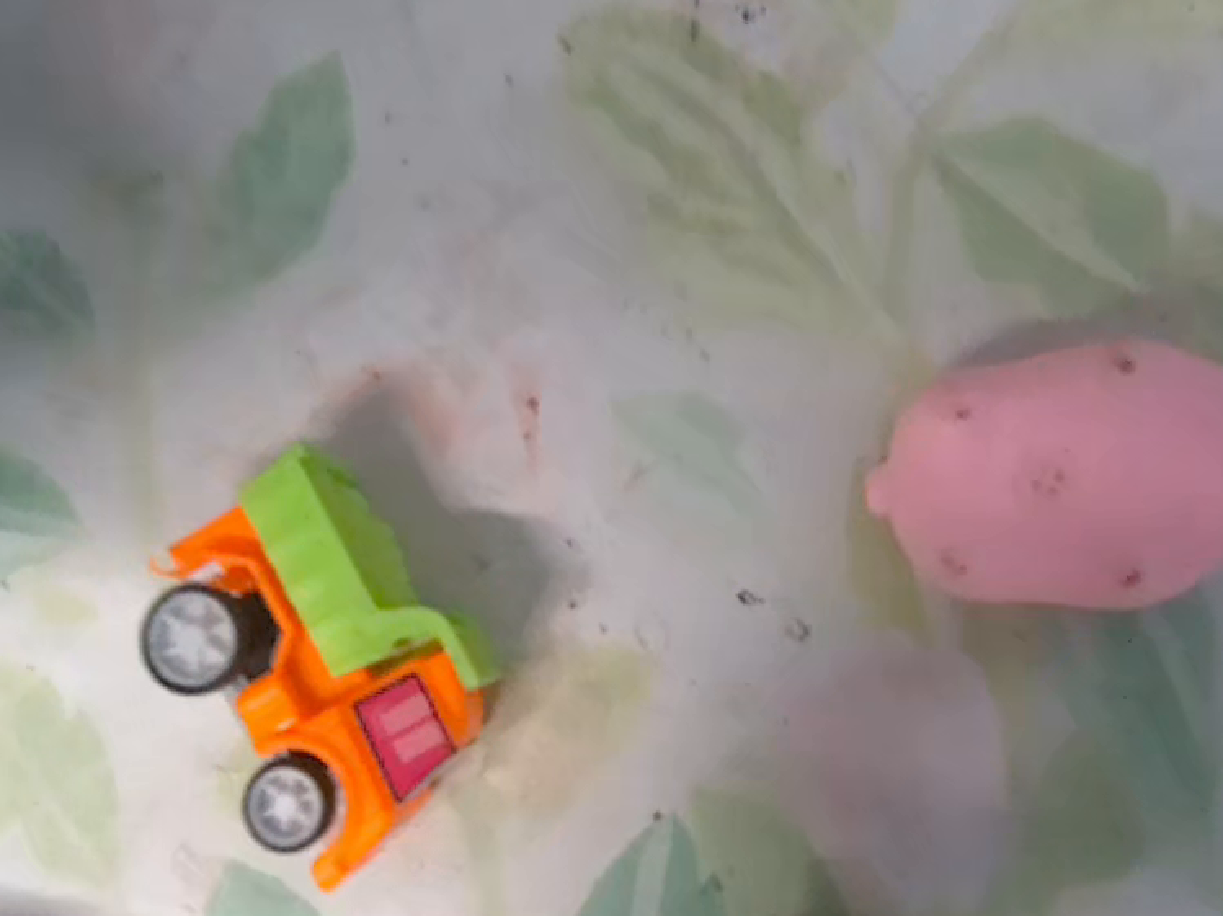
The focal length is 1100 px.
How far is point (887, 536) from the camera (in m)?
0.159
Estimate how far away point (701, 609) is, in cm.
16.1
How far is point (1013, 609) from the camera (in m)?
0.158
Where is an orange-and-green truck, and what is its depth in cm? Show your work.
Location: (288, 618)
Opposite edges: (199, 529), (420, 802)
Apparent size = √((420 − 199)² + (802 − 529)²) = 351 px
Physical size ≈ 4.5 cm
Depth = focal length × physical size ÷ apparent size = 1100 × 4.5 ÷ 351 = 14.1 cm
